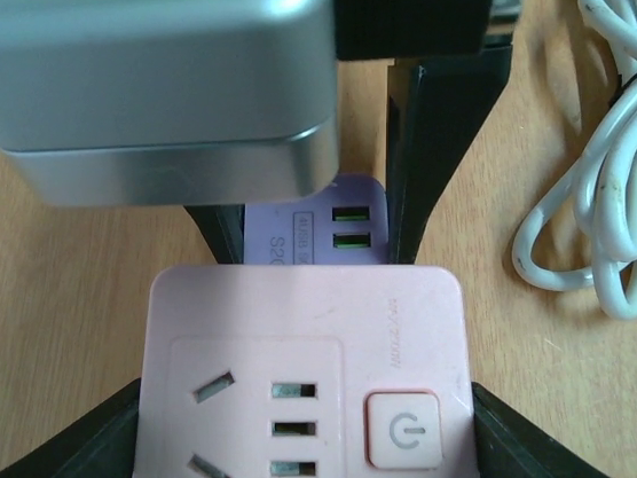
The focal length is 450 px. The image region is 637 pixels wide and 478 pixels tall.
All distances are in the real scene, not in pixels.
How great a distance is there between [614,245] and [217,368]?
4.86 inches

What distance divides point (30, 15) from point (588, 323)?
0.187 meters

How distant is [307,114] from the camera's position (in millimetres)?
47

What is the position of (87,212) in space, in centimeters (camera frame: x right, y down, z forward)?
(-10.0, -1.1, 19.1)

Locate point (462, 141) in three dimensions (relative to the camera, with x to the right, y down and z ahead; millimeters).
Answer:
(34, -23, 106)

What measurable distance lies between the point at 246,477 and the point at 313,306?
0.100 ft

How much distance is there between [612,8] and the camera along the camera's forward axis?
0.606ft

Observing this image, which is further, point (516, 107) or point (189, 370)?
point (516, 107)

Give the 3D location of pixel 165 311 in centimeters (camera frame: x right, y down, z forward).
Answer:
(-2.8, 1.3, 8.1)

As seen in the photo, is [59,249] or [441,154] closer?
[441,154]

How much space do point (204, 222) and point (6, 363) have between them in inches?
4.52

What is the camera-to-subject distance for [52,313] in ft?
0.588

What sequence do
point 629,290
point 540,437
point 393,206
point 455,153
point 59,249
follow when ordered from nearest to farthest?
1. point 540,437
2. point 455,153
3. point 393,206
4. point 629,290
5. point 59,249

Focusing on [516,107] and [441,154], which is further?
[516,107]

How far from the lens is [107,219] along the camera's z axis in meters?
0.189

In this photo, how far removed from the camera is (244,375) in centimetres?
7.8

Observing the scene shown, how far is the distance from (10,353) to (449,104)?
18.7 centimetres

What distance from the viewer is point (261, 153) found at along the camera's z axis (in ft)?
0.163

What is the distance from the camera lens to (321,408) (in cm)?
7.6

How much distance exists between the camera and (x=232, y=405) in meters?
0.078

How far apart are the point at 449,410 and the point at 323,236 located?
0.080 meters

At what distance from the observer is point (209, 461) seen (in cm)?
6.4

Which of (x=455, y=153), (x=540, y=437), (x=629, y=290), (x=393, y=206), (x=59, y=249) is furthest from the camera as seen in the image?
(x=59, y=249)
